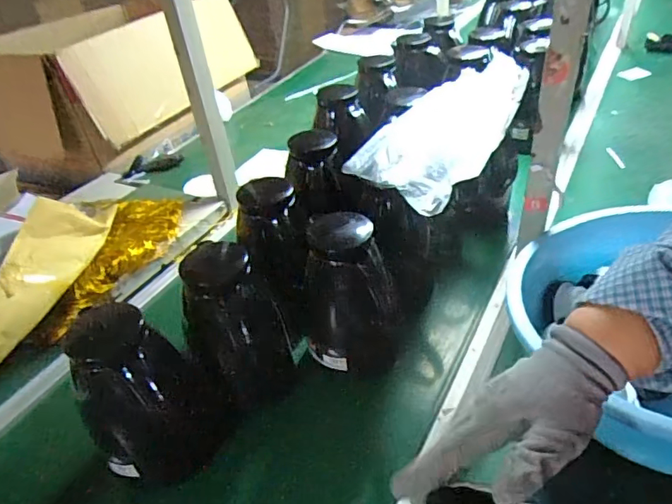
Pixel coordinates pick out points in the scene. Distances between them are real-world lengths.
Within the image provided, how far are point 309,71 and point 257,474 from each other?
1284mm

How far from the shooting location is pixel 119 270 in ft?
2.65

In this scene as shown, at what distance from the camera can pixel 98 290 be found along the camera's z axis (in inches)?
31.05

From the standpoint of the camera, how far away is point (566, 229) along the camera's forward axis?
68.5 centimetres

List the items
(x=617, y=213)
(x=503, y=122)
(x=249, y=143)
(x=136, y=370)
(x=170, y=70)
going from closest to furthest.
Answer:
(x=136, y=370) → (x=617, y=213) → (x=503, y=122) → (x=170, y=70) → (x=249, y=143)

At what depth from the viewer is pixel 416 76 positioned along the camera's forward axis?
111.3 centimetres

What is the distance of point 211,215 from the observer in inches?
38.24

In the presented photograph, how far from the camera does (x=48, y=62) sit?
1008 millimetres

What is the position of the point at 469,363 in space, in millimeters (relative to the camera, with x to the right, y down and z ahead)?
(177, 148, 670)

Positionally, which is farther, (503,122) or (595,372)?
(503,122)

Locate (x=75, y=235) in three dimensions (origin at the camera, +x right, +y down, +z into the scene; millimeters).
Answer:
(-422, -26, 818)

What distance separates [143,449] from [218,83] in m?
1.29

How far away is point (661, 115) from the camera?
1.21m

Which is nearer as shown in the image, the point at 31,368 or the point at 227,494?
the point at 227,494

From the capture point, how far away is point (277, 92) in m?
1.52

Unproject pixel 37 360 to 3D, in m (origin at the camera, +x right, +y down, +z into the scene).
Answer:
(-0.436, 0.159, 0.737)

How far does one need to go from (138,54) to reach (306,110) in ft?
1.65

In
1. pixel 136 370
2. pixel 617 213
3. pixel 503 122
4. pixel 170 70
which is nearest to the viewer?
pixel 136 370

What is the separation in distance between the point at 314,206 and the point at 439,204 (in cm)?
22.8

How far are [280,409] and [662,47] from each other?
5.347 feet

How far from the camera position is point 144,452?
607 mm

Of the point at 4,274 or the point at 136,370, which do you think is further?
the point at 4,274

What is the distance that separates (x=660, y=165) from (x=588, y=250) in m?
0.58
